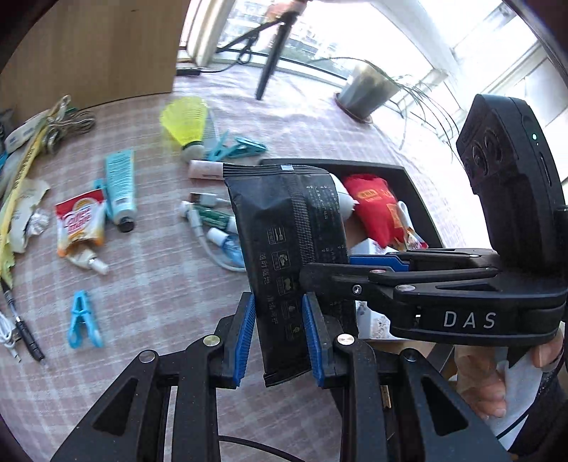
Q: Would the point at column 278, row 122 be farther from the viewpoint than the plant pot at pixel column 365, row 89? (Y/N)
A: N
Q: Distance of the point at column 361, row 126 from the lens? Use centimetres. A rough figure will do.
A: approximately 47 cm
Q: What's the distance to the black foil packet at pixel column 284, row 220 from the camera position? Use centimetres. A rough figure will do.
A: approximately 13 cm
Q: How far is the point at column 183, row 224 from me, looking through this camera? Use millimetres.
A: approximately 200 mm
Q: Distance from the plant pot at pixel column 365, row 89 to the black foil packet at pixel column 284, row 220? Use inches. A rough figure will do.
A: approximately 19 in
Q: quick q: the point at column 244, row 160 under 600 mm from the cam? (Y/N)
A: Y
